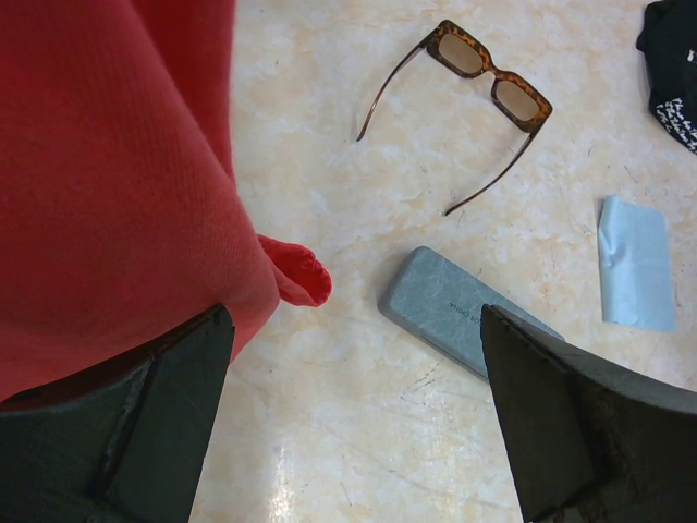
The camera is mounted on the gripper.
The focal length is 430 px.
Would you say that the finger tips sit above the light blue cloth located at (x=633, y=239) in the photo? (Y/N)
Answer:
N.
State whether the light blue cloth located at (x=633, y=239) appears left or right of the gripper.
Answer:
Confirmed: right.
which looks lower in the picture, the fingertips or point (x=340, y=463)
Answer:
Point (x=340, y=463) is lower in the picture.
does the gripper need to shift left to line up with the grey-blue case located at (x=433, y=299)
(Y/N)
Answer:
N
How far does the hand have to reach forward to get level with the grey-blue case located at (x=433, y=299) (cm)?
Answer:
Still 12 centimeters.
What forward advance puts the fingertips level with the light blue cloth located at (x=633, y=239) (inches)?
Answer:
Still 9 inches.
